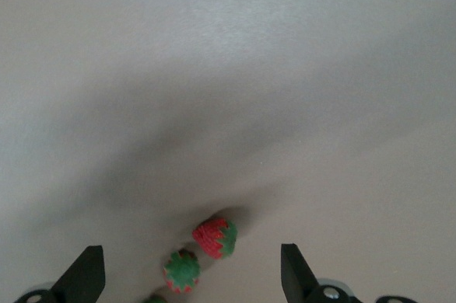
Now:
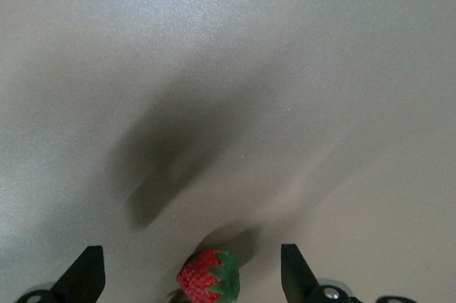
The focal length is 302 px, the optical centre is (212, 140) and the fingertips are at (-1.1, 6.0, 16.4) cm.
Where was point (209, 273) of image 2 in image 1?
[219, 230]
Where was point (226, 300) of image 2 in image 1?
[225, 251]
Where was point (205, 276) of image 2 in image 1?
[216, 232]
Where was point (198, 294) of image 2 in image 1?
[208, 242]
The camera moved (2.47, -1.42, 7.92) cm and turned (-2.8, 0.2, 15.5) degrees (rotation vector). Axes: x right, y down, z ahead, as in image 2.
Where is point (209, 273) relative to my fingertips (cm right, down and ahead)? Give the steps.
Match in image 1: (219, 230)
Lens distortion: small
With the camera's turn undone = (219, 230) rotated by (2.8, -0.2, -15.5) degrees = (239, 209)
Disparity in y = 209 - 273 = -64 px
Pixels from centre = 209 - 140 = 69 px
Depth = (focal length * move down - pixels from centre * move ahead) / disparity = (302 * (-1.42) - 69 * 7.92) / (-64) = (-428.84 - 546.48) / (-64) = -975.32 / (-64) = 15.2 cm
Right of the camera = (x - centre x) * depth / focal length = (209 - 212) * 15.2 / 302 = -0.2 cm
Down from the camera = (y - centre y) * depth / focal length = (273 - 140) * 15.2 / 302 = 6.7 cm
Offset = (right, down, depth) - fingertips = (-0.2, 6.7, 15.2) - (-1.1, 6.0, 16.4) = (0.9, 0.7, -1.2) cm
If I closed now, would that point be between the fingertips? yes
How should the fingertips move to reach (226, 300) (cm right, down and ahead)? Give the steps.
Match in image 1: (225, 251)
Lens distortion: small
With the camera's turn undone = (225, 251) rotated by (2.8, -0.2, -15.5) degrees = (251, 227)
Disparity in y = 227 - 300 = -73 px
Pixels from centre = 227 - 140 = 87 px
Depth = (focal length * move down - pixels from centre * move ahead) / disparity = (302 * (-1.42) - 87 * 7.92) / (-73) = (-428.84 - 689.04) / (-73) = -1117.88 / (-73) = 15.3 cm
Right of the camera = (x - centre x) * depth / focal length = (226 - 212) * 15.3 / 302 = 0.7 cm
Down from the camera = (y - centre y) * depth / focal length = (300 - 140) * 15.3 / 302 = 8.1 cm
Offset = (right, down, depth) - fingertips = (0.7, 8.1, 15.3) - (-1.1, 6.0, 16.4) = (1.8, 2.1, -1.1) cm
If I closed now, would that point be between the fingertips? no
